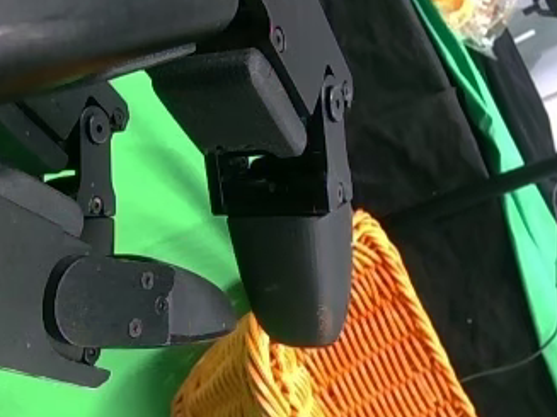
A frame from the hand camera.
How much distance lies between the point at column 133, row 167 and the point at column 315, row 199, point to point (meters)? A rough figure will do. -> 0.24 m
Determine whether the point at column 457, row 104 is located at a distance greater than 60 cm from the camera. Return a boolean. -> True
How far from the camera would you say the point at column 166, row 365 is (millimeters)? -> 329 mm
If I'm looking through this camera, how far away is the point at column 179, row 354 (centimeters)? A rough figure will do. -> 34 cm
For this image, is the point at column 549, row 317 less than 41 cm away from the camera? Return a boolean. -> False
